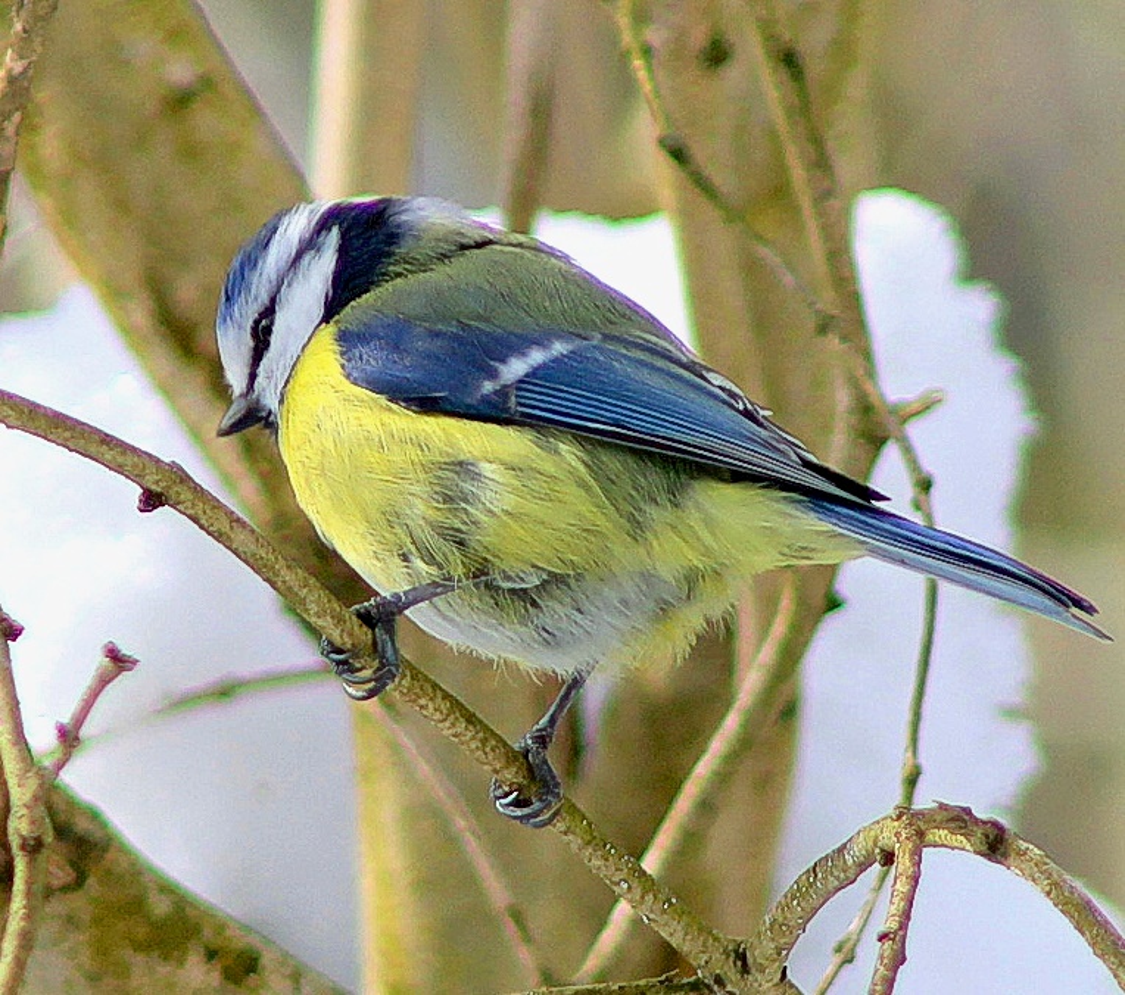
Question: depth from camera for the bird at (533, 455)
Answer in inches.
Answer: Roughly 11.1 inches

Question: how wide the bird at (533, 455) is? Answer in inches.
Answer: Roughly 2.3 inches

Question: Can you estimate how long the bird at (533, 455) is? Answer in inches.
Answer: Roughly 4.4 inches

